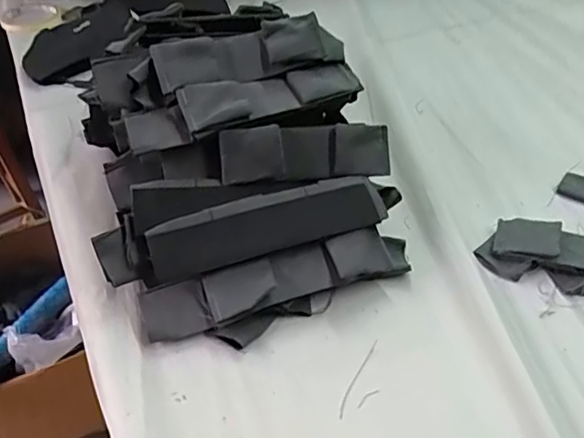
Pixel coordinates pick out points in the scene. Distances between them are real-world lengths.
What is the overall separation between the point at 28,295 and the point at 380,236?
2.963ft

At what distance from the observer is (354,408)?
0.388 metres

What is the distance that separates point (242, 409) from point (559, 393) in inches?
8.79

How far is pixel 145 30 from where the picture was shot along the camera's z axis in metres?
0.506

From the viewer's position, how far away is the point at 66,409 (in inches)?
39.54

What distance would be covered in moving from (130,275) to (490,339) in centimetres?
28.1

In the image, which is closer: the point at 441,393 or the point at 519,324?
the point at 441,393

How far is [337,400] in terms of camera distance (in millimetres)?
391

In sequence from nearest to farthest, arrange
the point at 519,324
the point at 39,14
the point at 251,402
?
the point at 251,402 < the point at 519,324 < the point at 39,14

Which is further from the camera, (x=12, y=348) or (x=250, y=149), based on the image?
(x=12, y=348)

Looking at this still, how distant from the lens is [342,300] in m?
0.457

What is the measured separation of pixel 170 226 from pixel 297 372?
0.477 feet

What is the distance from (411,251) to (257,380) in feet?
0.594

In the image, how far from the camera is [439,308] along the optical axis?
1.484 ft

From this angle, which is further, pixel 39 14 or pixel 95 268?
pixel 39 14

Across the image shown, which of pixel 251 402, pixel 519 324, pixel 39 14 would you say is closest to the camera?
pixel 251 402

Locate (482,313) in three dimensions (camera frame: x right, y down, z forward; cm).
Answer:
(15.2, 7.5, 44.7)

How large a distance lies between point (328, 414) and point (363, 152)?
22.6cm

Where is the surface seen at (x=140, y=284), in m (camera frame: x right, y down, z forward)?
(-0.119, 0.052, 0.440)

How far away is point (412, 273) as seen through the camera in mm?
474

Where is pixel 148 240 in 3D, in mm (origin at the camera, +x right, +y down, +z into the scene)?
(-109, 16, 425)

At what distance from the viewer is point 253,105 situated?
46.1 centimetres

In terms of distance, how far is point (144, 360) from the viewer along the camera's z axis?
410mm
